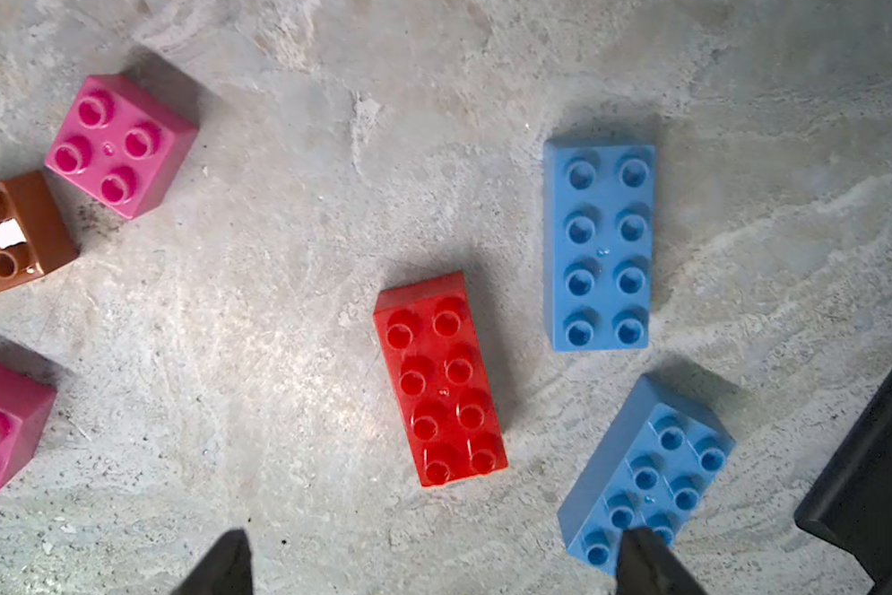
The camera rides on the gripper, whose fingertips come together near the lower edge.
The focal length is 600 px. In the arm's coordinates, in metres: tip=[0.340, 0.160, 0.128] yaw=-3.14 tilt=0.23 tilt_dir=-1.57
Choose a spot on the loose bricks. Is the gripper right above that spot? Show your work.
Loose bricks: at (440, 380)
Spot straight below the gripper: (427, 303)
Gap right in the image ≈ 0.005 m
Gap up in the image ≈ -0.025 m
Image right, in the arm's axes = (cos(yaw), sin(yaw)) = (cos(-3.14), sin(-3.14)) = (-1.000, -0.002)
Image up, in the arm's axes = (-sin(yaw), cos(yaw)) = (0.002, -1.000)
Move = gap right * image right + gap up * image up = 0.005 * (-1.000, -0.002) + (-0.025) * (0.002, -1.000) = (-0.005, 0.025) m
New position = tip + move = (0.340, 0.160) + (-0.005, 0.025) = (0.335, 0.185) m
Length of the move = sqrt((-0.005)^2 + 0.025^2) = 0.025 m
Lined up (within 0.02 m)? 0.025 >= 0.02, so no
